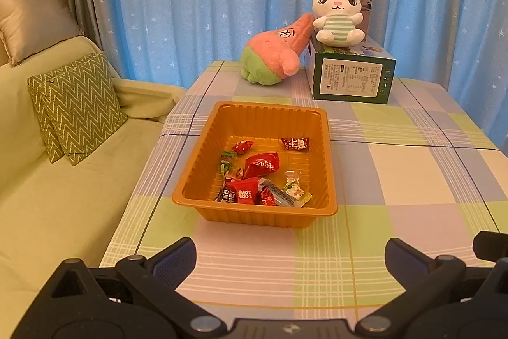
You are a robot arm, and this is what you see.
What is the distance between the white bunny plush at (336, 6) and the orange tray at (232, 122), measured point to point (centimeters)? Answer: Roughly 38.4 centimeters
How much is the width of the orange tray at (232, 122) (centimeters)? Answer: Roughly 21.6 centimeters
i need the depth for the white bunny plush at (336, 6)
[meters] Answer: Roughly 0.625 meters
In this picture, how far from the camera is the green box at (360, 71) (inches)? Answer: Roughly 26.9 inches
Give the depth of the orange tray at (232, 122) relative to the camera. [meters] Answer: Roughly 0.569 meters
